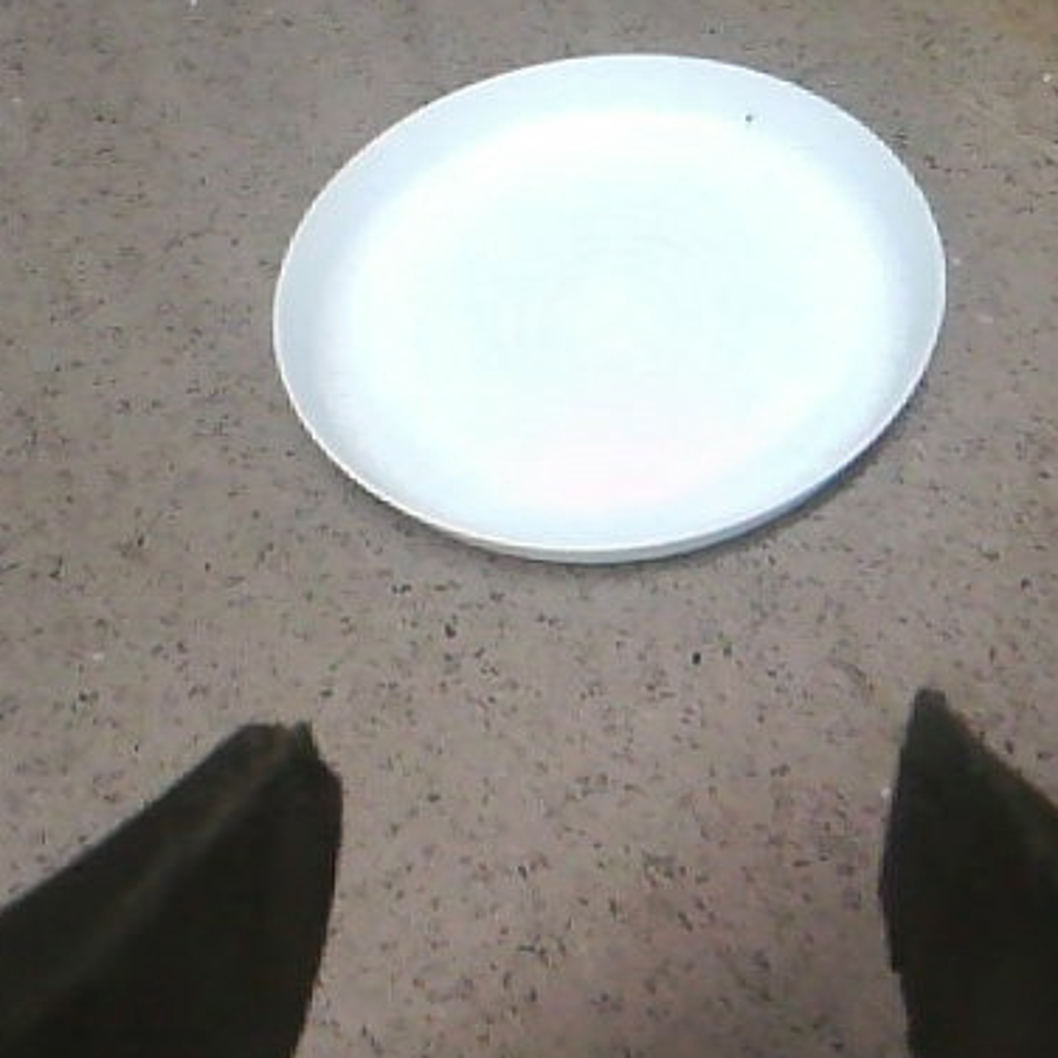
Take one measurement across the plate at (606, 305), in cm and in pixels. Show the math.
Real size ≈ 18.1 cm
Opposite edges: (276, 345), (944, 271)
Size in pixels = √((944 - 276)² + (345 - 271)²) = 672 px
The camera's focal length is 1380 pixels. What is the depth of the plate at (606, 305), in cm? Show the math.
Distance = focal length × real size / size in pixels = 1380 × 18.1 / 672 = 37.2 cm
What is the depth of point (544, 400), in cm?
37.4
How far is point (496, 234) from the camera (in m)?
0.411
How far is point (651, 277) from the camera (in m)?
0.396
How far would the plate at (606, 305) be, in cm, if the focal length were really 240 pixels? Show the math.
Distance = focal length × real size / size in pixels = 240 × 18.1 / 672 = 6.5 cm
